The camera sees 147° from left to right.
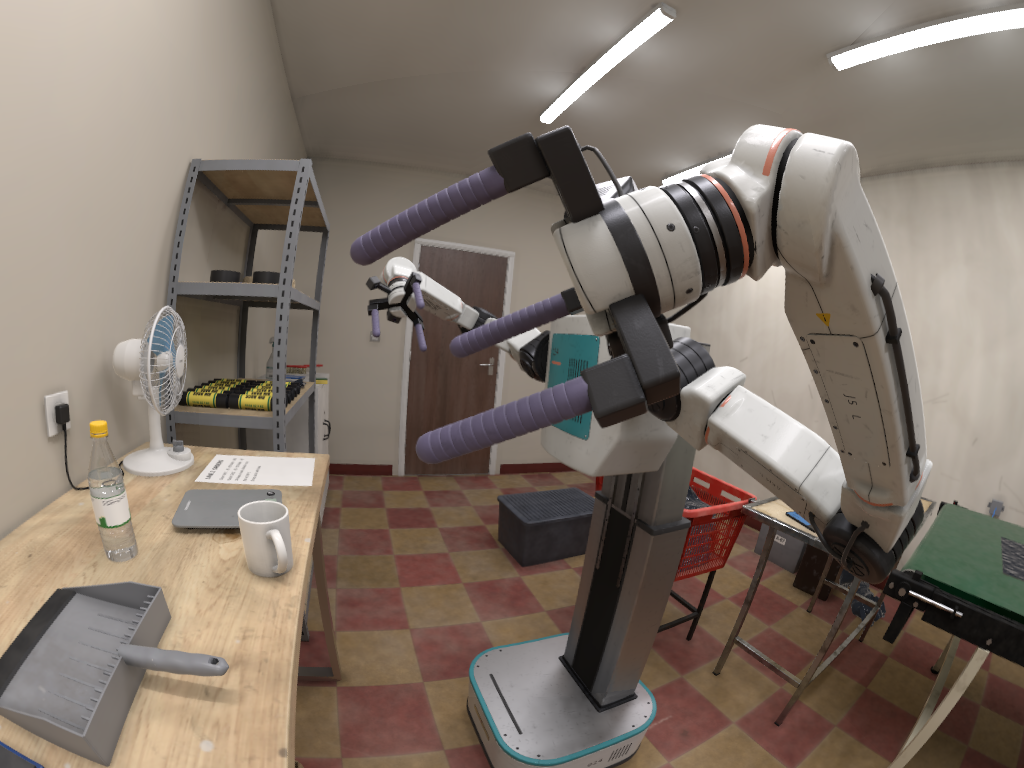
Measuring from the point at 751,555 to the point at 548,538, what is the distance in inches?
57.64

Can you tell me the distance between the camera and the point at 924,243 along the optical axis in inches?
54.63

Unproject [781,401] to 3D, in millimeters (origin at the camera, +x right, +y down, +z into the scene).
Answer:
(2029, 132, 2532)

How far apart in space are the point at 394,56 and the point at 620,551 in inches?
92.62

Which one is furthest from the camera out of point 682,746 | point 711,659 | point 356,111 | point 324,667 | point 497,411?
point 356,111

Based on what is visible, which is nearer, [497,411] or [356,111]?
[497,411]

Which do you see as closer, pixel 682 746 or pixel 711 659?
pixel 682 746

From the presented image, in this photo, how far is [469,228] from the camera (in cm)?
328.3

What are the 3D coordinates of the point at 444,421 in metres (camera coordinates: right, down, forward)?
(-0.589, 0.327, 3.442)

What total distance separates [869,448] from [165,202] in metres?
1.585

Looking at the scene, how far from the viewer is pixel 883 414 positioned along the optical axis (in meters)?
0.186

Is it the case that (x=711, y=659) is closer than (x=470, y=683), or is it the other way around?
(x=470, y=683)

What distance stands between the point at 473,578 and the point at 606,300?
2069 mm

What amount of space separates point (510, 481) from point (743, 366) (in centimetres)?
225.6

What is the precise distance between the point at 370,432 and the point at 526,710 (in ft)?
8.918

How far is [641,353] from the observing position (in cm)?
16.8

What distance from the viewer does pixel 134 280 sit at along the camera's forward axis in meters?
0.729

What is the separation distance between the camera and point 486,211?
3313mm

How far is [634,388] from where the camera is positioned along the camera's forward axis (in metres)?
0.166

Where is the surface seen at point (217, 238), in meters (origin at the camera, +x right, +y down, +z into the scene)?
(-1.255, -0.620, 1.299)

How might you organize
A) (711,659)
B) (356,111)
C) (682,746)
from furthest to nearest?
(356,111) > (711,659) > (682,746)

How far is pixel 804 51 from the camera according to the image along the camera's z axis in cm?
96.4

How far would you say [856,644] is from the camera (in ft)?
3.745
